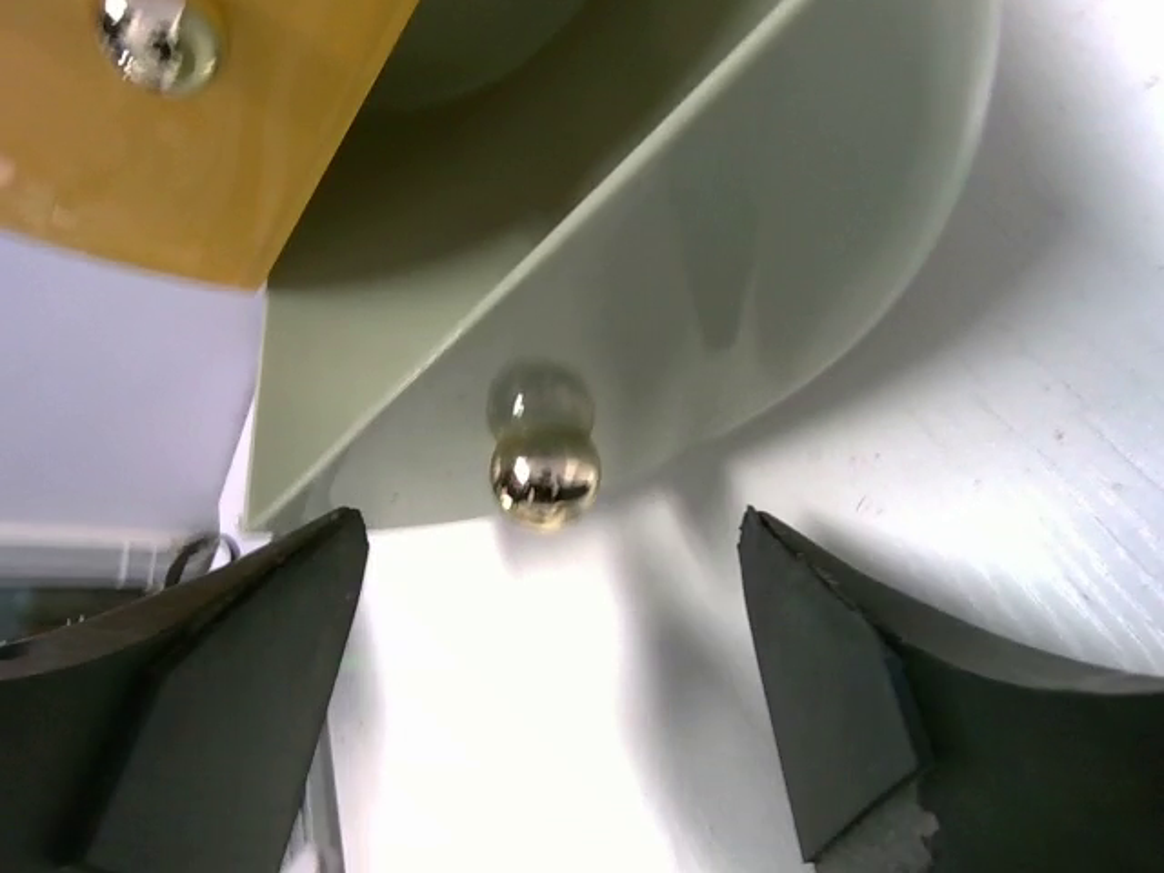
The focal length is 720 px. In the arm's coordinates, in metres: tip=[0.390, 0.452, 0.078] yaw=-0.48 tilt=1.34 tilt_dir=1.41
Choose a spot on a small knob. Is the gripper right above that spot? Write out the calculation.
Small knob: at (542, 468)
Spot straight below the gripper: (552, 526)
Error right in the picture ≈ 0.010 m
Error up in the picture ≈ 0.009 m
Picture right, in the arm's axes = (cos(yaw), sin(yaw)) = (cos(-0.48), sin(-0.48)) = (0.887, -0.462)
Picture up, in the arm's axes = (-sin(yaw), cos(yaw)) = (0.462, 0.887)
Move = error right * picture right + error up * picture up = 0.010 * (0.887, -0.462) + 0.009 * (0.462, 0.887) = (0.013, 0.003) m
New position = tip + move = (0.390, 0.452) + (0.013, 0.003) = (0.403, 0.455) m
Distance to move = sqrt(0.013^2 + 0.003^2) = 0.013 m
Lined up (within 0.02 m)? 0.013 < 0.02, so yes
